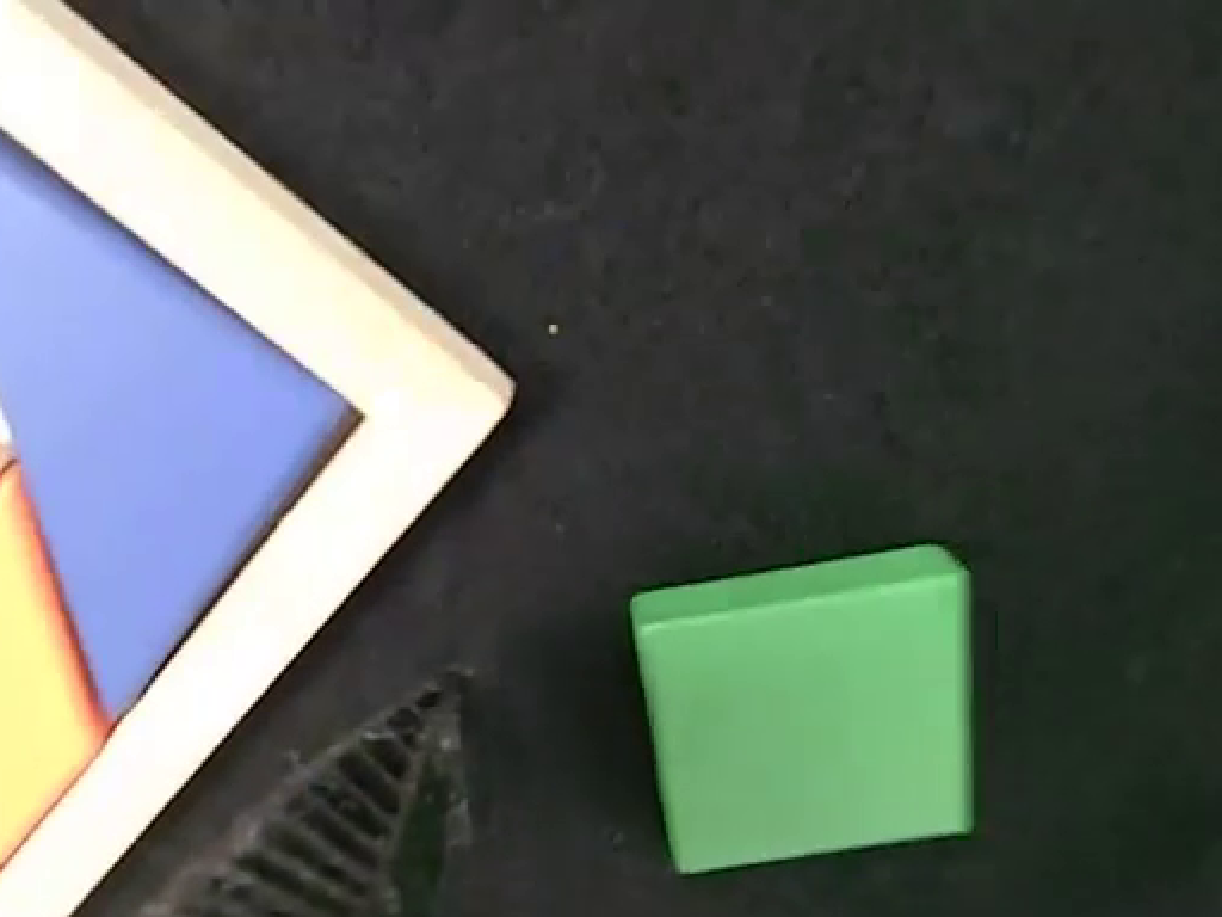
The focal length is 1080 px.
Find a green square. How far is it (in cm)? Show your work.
Location: (805, 691)
Edge pixels: (656, 735), (967, 685)
Size in pixels = sqrt((967 - 656)^2 + (735 - 685)^2) = 315 px
True size ≈ 3.5 cm
Distance from the camera = focal length * true size / size in pixels = 1080 * 3.5 / 315 = 12.0 cm
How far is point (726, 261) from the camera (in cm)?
11.0
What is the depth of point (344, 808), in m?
0.103
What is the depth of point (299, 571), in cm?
11.6
